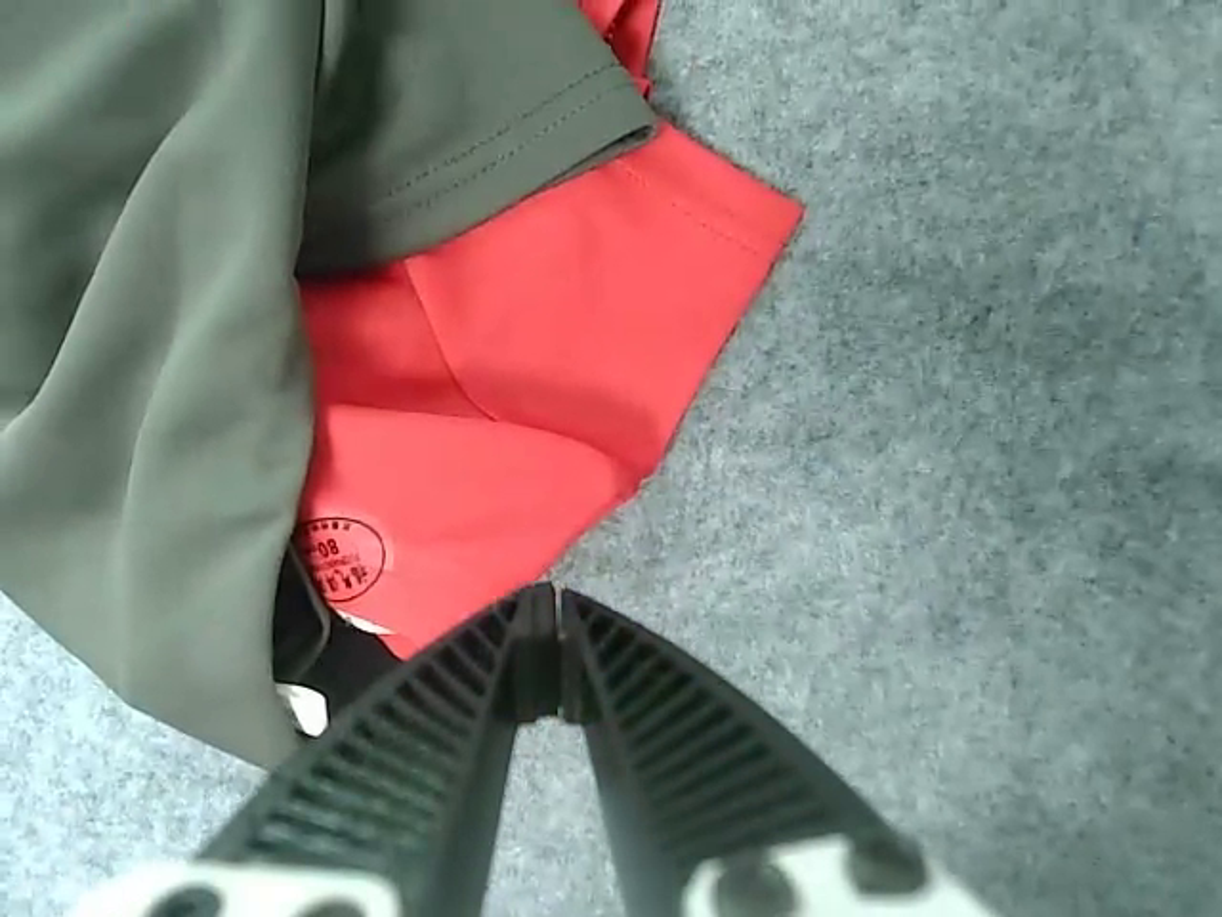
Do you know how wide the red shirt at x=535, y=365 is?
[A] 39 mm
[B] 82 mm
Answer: B
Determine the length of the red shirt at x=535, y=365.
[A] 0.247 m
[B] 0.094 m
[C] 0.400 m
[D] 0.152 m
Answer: D
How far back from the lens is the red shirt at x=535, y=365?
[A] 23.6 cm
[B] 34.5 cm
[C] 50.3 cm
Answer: A
